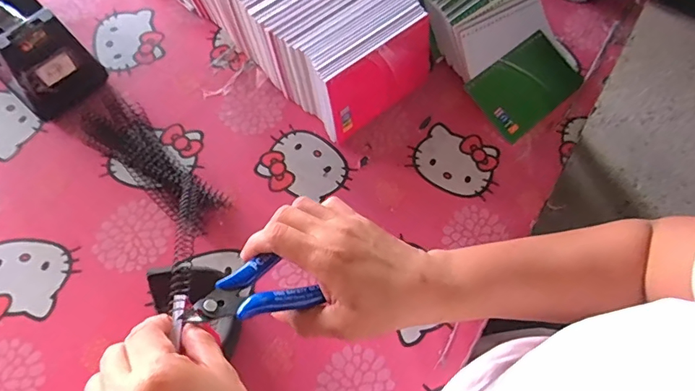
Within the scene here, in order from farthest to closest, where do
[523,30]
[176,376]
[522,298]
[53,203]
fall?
[523,30]
[53,203]
[522,298]
[176,376]

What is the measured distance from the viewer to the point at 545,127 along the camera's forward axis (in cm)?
50.7

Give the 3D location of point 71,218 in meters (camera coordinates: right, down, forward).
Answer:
(-0.248, 0.021, 0.428)

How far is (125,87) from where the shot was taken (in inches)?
19.29

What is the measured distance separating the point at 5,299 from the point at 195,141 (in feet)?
0.680

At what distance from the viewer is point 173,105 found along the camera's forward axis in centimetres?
48.4

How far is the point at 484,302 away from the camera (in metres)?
0.325

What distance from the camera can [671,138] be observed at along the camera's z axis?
1.567 meters

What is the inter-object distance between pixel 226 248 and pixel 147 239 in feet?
0.233

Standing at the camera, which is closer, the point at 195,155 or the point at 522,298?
the point at 522,298

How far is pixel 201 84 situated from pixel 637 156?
4.867ft

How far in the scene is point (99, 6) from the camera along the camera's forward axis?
540 mm

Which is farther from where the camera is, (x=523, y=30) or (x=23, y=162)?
(x=523, y=30)

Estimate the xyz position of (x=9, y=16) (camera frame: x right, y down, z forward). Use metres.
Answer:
(-0.300, -0.159, 0.424)

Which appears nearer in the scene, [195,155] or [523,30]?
[195,155]

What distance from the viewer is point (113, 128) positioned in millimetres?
462

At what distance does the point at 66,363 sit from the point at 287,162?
250 mm

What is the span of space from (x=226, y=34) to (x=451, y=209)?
0.310 metres

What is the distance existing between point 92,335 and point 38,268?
7.8 cm

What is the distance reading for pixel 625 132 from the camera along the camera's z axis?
5.091ft

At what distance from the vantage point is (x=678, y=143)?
157.1 centimetres

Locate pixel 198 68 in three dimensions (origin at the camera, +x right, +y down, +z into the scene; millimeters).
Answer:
(-159, -135, 509)

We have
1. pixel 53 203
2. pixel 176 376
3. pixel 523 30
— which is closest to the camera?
pixel 176 376
